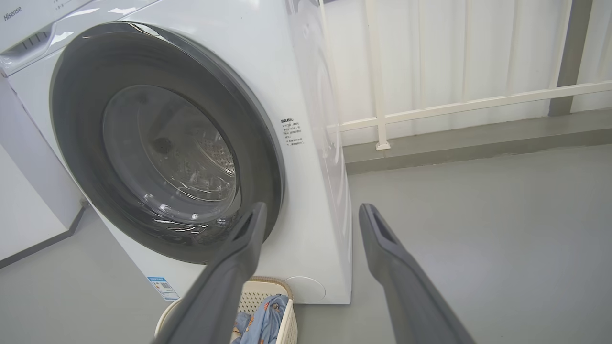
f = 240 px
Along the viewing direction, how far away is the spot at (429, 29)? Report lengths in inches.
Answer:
41.8 inches.
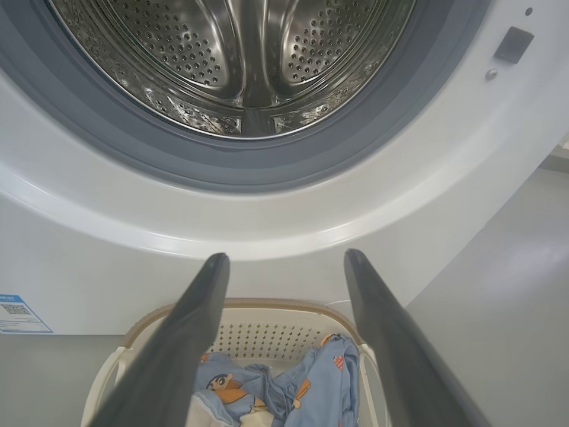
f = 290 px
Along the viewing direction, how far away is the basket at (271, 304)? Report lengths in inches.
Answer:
15.3 inches.
